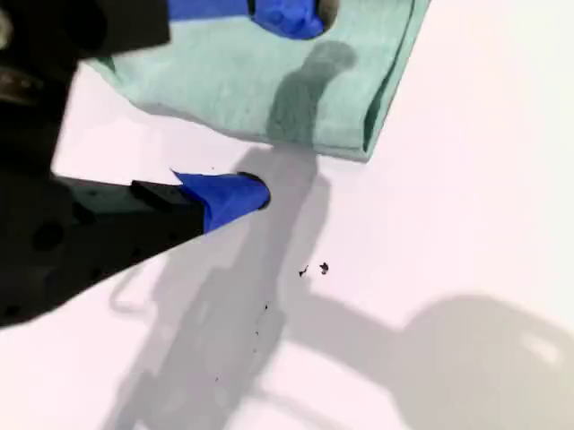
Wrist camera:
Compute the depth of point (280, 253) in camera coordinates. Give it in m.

0.133 m.

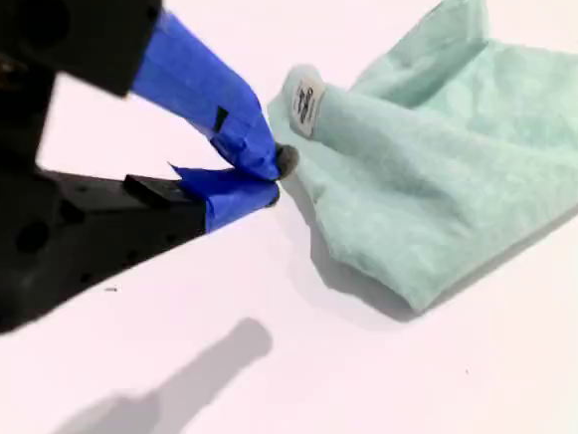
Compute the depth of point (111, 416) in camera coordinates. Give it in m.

0.164 m.

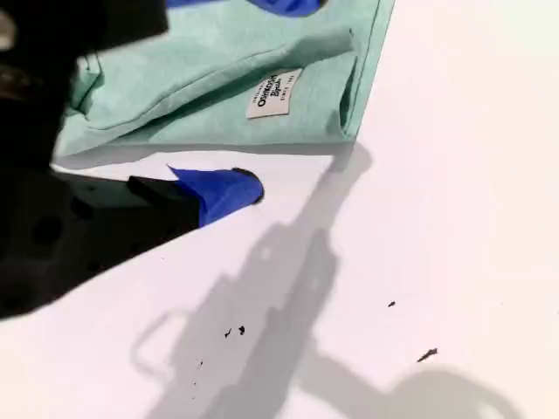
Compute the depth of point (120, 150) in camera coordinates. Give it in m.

0.227 m.

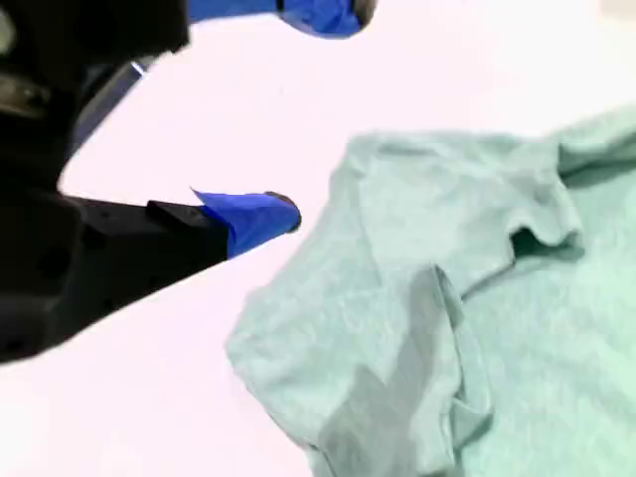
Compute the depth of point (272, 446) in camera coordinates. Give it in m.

0.186 m.

